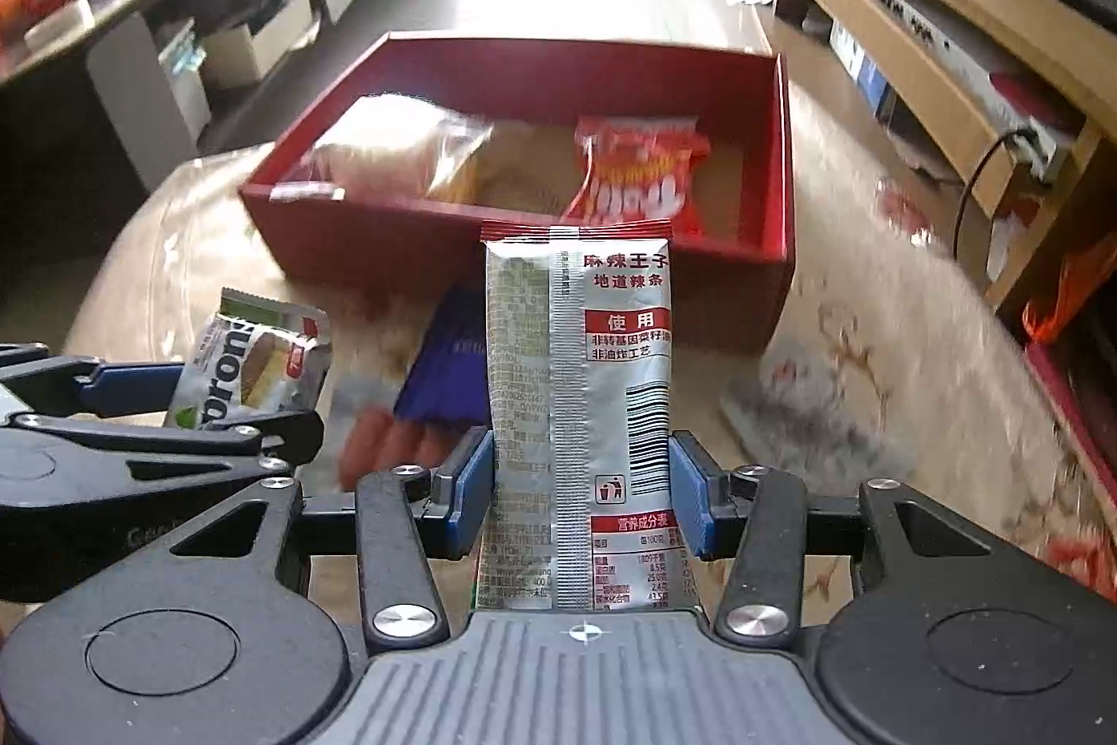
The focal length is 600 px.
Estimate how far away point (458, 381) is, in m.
0.246
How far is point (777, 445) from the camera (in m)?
0.242
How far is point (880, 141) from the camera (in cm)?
65.1
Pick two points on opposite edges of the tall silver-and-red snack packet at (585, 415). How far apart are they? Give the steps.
Actual size ≈ 4.1 cm
Edges: (493, 417), (668, 414)
Size in the image = √((668 - 493)² + (417 - 414)²) = 175 px
